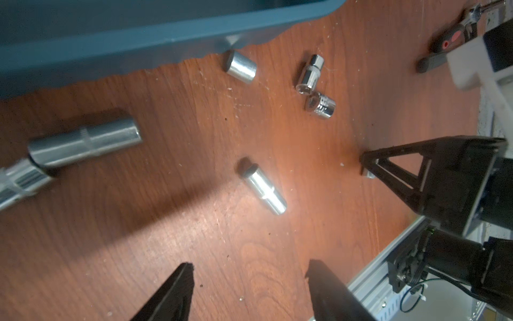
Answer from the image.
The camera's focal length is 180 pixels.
(1) In the camera image, with column numbers increasing leftward, does the squat chrome socket at pixel (321, 105) have a smaller or larger column number than the gripper?
Solution: Smaller.
(2) If the camera image were flipped horizontally, on which side of the squat chrome socket at pixel (321, 105) would the stubby socket at pixel (242, 64) appear, left or right?
Solution: Right.
